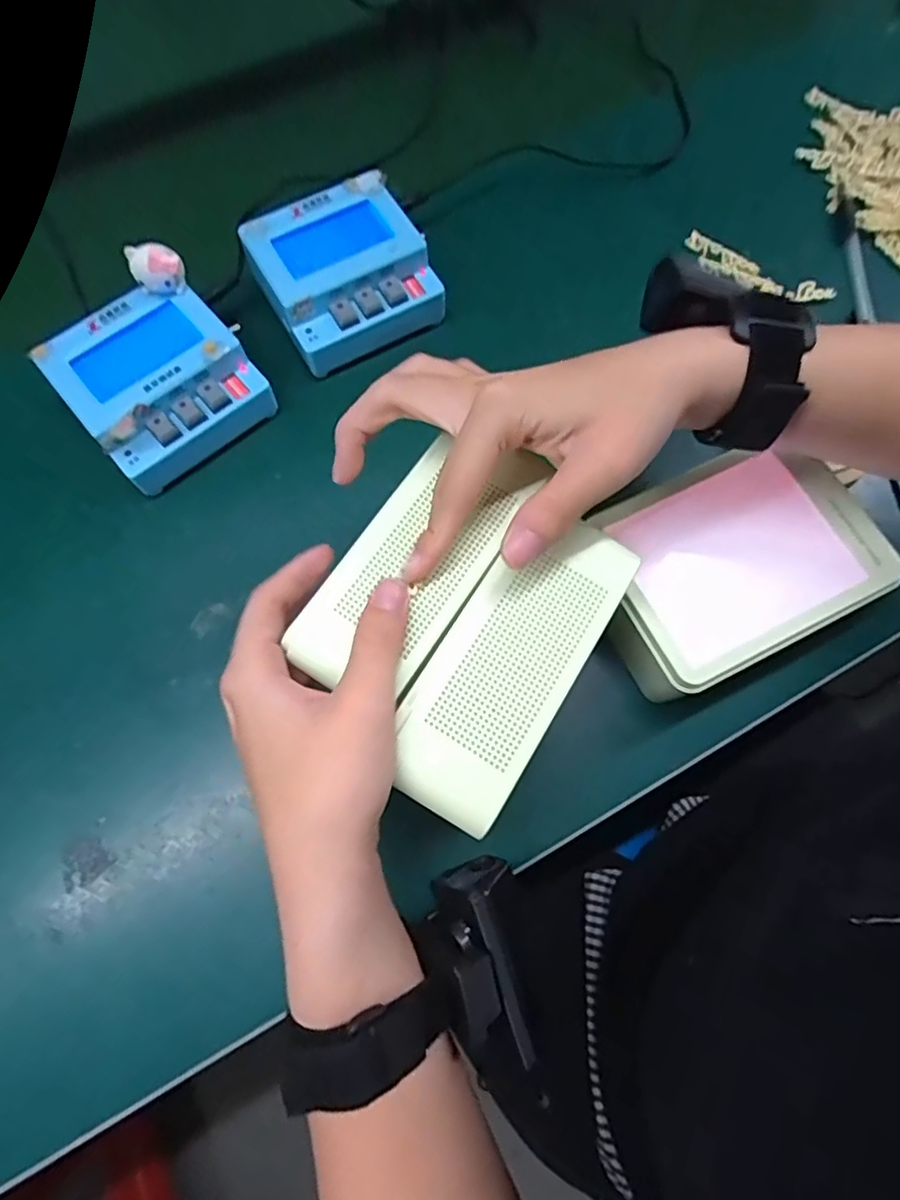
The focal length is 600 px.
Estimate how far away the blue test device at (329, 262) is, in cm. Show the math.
Opposite edges: (310, 195), (382, 350)
True size ≈ 11.3 cm
Size in the image = √((382 − 310)² + (350 − 195)²) = 171 px
Distance = focal length × true size / size in the image = 600 × 11.3 / 171 = 39.6 cm
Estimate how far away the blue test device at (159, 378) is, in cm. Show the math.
Opposite edges: (104, 306), (210, 459)
True size ≈ 11.5 cm
Size in the image = √((210 − 104)² + (459 − 306)²) = 186 px
Distance = focal length × true size / size in the image = 600 × 11.5 / 186 = 37.1 cm
